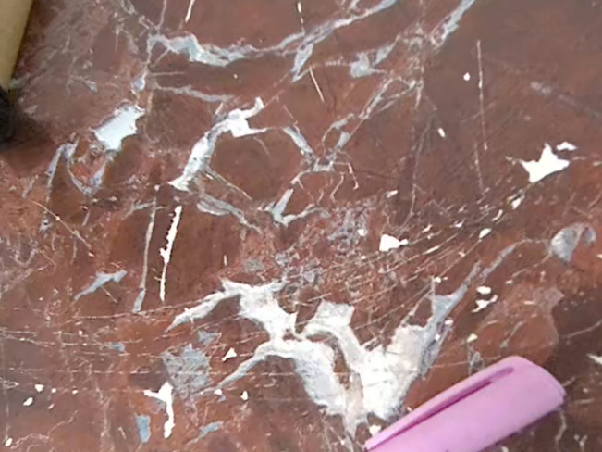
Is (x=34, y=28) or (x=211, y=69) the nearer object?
(x=211, y=69)

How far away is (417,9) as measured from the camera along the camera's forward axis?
21.4 centimetres

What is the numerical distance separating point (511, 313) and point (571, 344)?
18mm

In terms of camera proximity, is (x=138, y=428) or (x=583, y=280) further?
(x=138, y=428)

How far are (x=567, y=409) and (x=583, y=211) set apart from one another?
0.052 meters

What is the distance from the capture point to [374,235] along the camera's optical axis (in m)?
0.194

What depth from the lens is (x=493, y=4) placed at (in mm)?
204

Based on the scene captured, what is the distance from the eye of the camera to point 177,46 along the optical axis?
25.1cm

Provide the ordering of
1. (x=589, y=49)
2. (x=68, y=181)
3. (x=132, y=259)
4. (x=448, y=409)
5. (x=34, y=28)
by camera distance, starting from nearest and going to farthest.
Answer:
(x=448, y=409)
(x=589, y=49)
(x=132, y=259)
(x=68, y=181)
(x=34, y=28)

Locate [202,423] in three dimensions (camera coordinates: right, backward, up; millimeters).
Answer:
(-31, -197, -60)

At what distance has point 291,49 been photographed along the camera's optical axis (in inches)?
9.03

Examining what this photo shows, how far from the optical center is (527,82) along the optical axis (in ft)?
0.625

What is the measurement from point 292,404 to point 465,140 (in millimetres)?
93

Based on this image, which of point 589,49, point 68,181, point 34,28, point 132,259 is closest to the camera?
point 589,49

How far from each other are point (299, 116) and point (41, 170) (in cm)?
10.9

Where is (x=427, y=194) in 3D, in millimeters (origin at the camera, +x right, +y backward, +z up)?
(39, -192, 8)

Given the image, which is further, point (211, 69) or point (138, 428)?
point (211, 69)

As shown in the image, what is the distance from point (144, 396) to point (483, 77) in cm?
14.6

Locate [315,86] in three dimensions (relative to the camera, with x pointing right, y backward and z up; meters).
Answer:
(0.006, -0.220, 0.043)

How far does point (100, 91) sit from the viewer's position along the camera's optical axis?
0.259 metres

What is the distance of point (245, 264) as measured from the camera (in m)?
0.209

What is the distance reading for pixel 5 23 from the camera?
28.8cm
